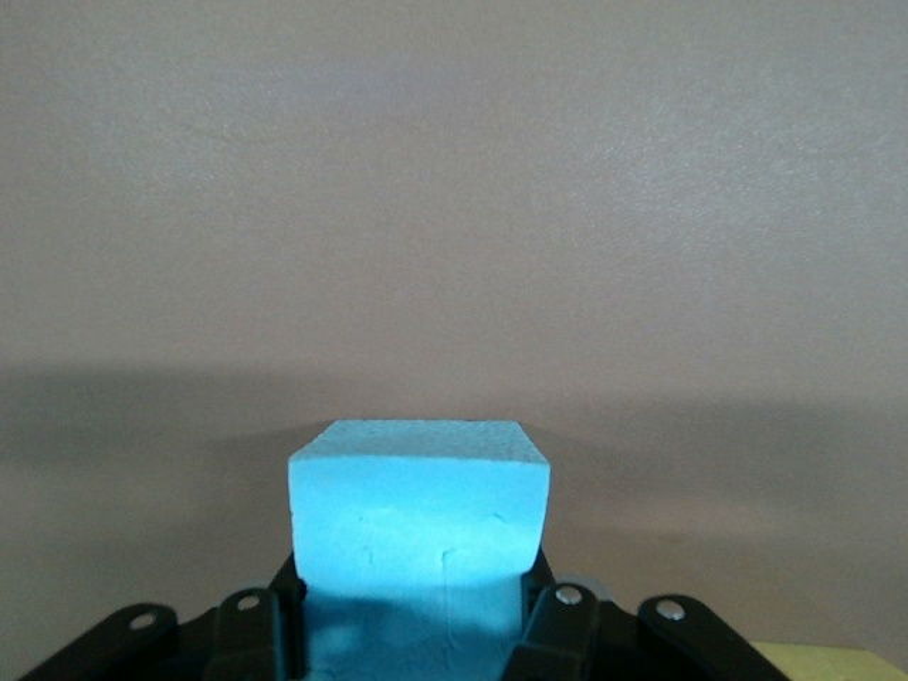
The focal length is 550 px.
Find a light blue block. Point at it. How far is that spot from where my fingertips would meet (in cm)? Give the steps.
Where the fingertips would meet: pixel (421, 542), depth ≈ 16.4 cm
Light blue block: pixel (417, 514), depth ≈ 12.1 cm
Forward = object depth - fingertip depth = 12.1 - 16.4 = -4.3 cm
Right of the fingertips ≈ 0.2 cm
Down from the fingertips ≈ -2.2 cm
Distance = √(forward² + right² + down²) = √((-4.3)² + 0.2² + (-2.2)²) = 4.8 cm
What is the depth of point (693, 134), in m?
0.177
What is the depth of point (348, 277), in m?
0.181
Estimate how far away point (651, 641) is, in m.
0.100
